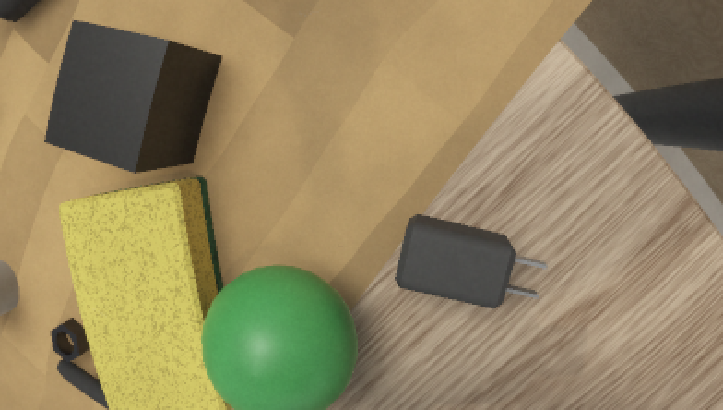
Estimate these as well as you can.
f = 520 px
Query: What distance separates the sponge seen at (146, 294) from the camera?
Result: 21.0 cm
Query: Along the viewing direction, how far away is the ball seen at (279, 344)?
Result: 17.1 cm
Query: So how far away from us is the spot at pixel (367, 13) in this picture?
Result: 20.9 cm
Query: Can you tell how far the charger seen at (458, 263) is from the camera?
Result: 18.9 cm
Query: So how far away from us is the spot at pixel (244, 266) in this picture?
Result: 23.2 cm
Query: What's the camera depth reading for the spot at pixel (181, 133)?
Result: 20.9 cm
